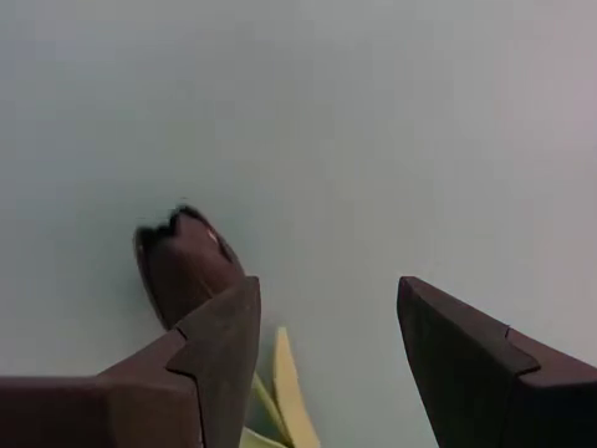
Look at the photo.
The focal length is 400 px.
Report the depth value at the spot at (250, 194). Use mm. Close to 157 millimetres.
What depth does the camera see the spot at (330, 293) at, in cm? Roughly 17.6 centimetres.
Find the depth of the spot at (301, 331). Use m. Roughly 0.173 metres from the viewpoint.
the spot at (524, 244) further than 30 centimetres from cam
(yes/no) no
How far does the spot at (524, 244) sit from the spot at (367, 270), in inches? It comes to 3.8 inches.
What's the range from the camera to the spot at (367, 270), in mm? Around 182 millimetres.
